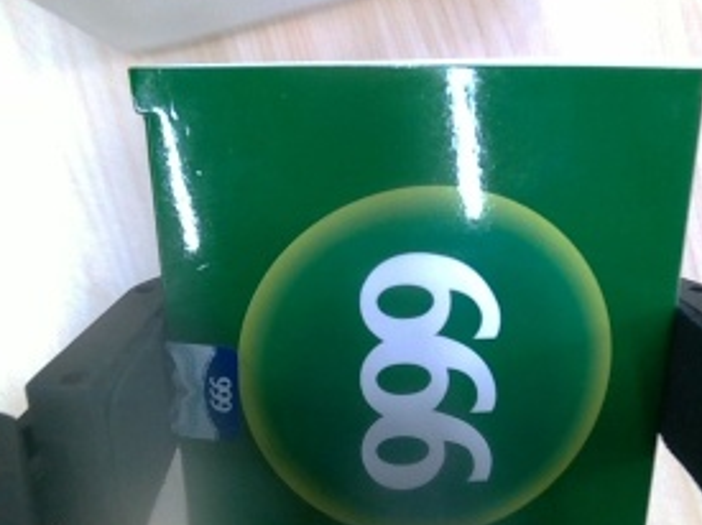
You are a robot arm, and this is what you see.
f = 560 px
Prompt: Please report the distance between the lens and the glossy green box seen at [425, 345].
Response: Maybe 0.078m.

Prompt: Is it the surface at [118, 245] or the surface at [151, 14] that's closer to the camera?
Response: Should be the surface at [151, 14].

Prompt: How far away from the viewer does the surface at [236, 345] sit?
Response: About 0.080m from the camera.

Prompt: Guess how far the surface at [192, 307] is from the lens.
Response: Roughly 0.080m.

Prompt: Can you tell me which is farther away, the surface at [616, 222] or the surface at [218, 59]?
Response: The surface at [218, 59].

Prompt: depth from camera for the surface at [26, 103]
Response: It's about 0.189m away.

Prompt: Find the distance between the glossy green box seen at [425, 345] and the surface at [218, 59].
Response: I'd say 0.144m.

